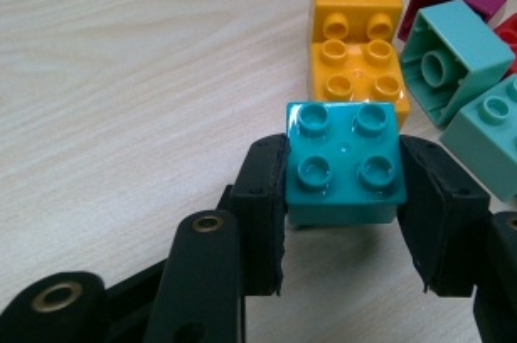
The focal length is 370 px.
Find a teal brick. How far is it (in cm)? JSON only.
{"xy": [342, 167], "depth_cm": 9.1}
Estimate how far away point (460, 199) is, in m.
0.069
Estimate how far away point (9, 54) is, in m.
0.147
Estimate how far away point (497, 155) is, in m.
0.117
